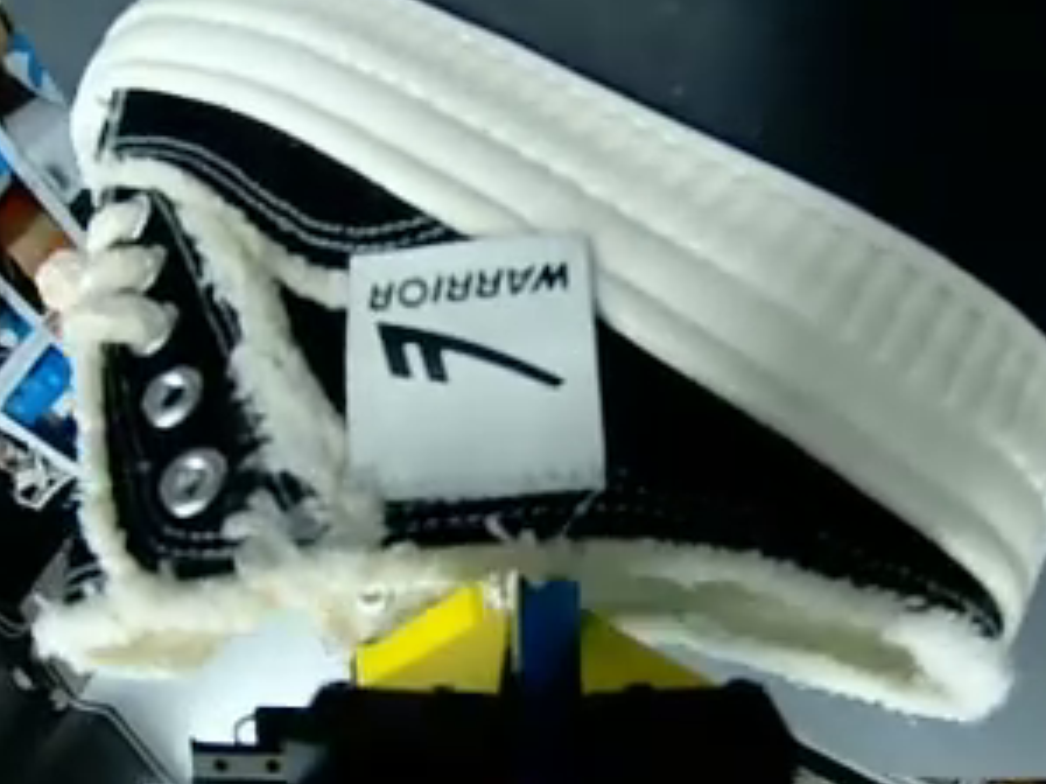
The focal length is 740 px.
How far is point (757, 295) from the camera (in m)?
0.092
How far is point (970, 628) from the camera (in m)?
0.079
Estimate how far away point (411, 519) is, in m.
0.090
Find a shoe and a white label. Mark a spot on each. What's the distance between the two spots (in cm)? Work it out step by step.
Shoe: at (844, 432), depth ≈ 8.5 cm
White label: at (470, 351), depth ≈ 9.7 cm
Difference in the image plane ≈ 4.8 cm
Depth difference = 9.7 - 8.5 = 1.2 cm
Straight-line distance = √(difference in the image plane² + depth difference²) = √(4.8² + 1.2²) = 4.9 cm
